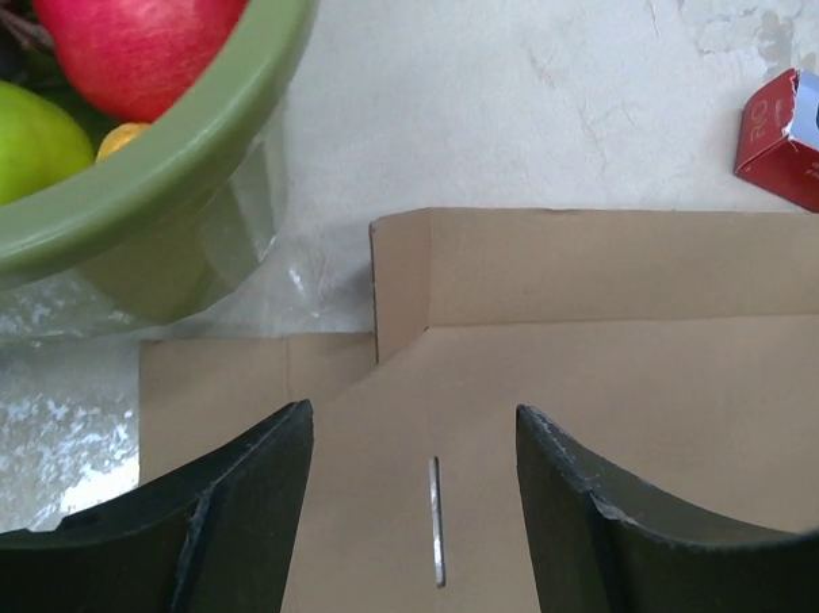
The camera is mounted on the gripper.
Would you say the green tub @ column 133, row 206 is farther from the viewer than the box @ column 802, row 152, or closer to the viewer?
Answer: closer
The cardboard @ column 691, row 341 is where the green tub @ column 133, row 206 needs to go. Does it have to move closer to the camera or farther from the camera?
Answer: farther
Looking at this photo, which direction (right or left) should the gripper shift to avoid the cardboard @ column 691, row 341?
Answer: left
